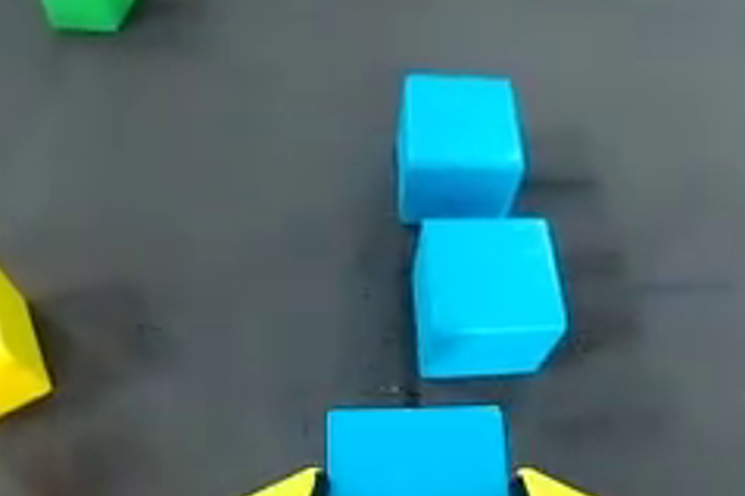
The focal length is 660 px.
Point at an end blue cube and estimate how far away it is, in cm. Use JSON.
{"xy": [481, 279], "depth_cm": 14.6}
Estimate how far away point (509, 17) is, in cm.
23.2
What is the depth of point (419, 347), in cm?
16.0
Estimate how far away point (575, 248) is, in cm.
18.2
